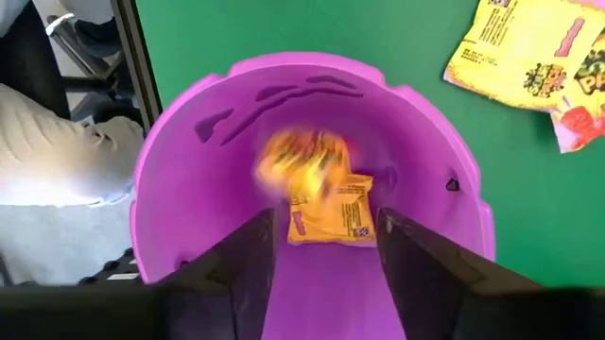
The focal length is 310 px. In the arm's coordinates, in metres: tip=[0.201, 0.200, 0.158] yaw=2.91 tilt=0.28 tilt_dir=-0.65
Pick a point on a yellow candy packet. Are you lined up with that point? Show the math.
Yellow candy packet: pixel (579, 114)
Spot straight below the gripper: (362, 147)
Offset right in the picture ≈ 0.146 m
Offset up in the picture ≈ 0.030 m
Picture right, in the arm's axes = (cos(yaw), sin(yaw)) = (cos(2.91), sin(2.91)) = (-0.973, 0.230)
Picture up, in the arm's axes = (-sin(yaw), cos(yaw)) = (-0.230, -0.973)
Move = offset right × picture right + offset up × picture up = 0.146 × (-0.973, 0.230) + 0.030 × (-0.230, -0.973) = (-0.149, 0.004) m
Goal = tip + move = (0.201, 0.200) + (-0.149, 0.004) = (0.052, 0.204) m
Distance to move = √((-0.149)² + 0.004²) = 0.149 m
Lined up (within 0.02 m)? 0.149 ≥ 0.02, so no
